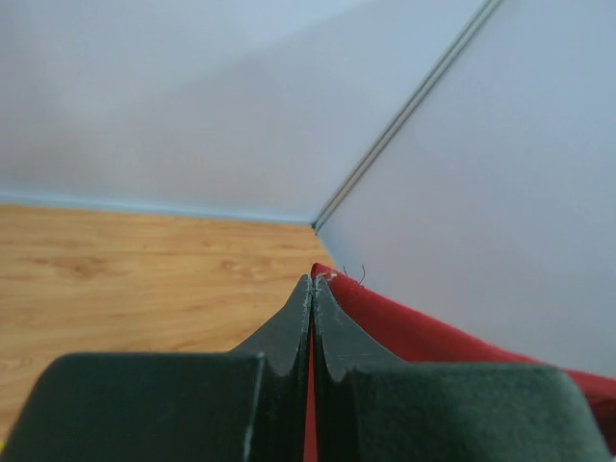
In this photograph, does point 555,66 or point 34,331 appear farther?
point 555,66

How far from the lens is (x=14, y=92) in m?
0.583

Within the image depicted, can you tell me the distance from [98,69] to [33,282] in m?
0.368

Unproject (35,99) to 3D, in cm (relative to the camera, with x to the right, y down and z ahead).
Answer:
(-45.3, -21.8, 60.2)

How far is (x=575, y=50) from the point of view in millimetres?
784

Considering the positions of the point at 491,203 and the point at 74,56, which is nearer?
the point at 74,56

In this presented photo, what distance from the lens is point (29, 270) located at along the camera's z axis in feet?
2.048

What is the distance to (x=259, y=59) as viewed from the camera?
73.4 cm

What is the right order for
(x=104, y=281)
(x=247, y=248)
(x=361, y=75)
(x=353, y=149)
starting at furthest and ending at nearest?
(x=353, y=149) → (x=247, y=248) → (x=361, y=75) → (x=104, y=281)

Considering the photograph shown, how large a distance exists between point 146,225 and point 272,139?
0.354 m

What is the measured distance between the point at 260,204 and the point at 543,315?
2.470 feet

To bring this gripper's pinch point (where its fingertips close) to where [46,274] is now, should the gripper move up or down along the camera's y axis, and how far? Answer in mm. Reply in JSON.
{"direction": "down", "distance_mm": 50}

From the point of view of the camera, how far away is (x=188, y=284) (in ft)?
2.595

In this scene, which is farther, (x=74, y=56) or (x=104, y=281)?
(x=104, y=281)

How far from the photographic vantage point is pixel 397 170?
1079 mm

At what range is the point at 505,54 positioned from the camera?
0.878 metres

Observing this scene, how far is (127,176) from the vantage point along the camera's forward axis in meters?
0.795

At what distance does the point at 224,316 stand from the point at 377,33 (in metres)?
0.695

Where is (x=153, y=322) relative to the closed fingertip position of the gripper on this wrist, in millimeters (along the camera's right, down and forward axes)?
(-295, 143, 537)

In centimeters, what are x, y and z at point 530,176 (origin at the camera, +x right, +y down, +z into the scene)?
(48.7, -12.9, 83.9)

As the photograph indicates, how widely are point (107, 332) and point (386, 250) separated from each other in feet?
2.431

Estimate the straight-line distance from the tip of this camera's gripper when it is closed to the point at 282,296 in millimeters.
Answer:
789

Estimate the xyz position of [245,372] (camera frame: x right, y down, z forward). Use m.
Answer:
(-0.006, 0.012, 0.032)

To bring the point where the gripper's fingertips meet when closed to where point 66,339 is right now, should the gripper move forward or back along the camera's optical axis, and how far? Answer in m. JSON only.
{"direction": "forward", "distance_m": 0.435}

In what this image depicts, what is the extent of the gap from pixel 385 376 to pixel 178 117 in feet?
2.645

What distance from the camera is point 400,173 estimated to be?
3.513 ft

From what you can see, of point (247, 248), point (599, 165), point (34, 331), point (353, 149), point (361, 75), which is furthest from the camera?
point (353, 149)
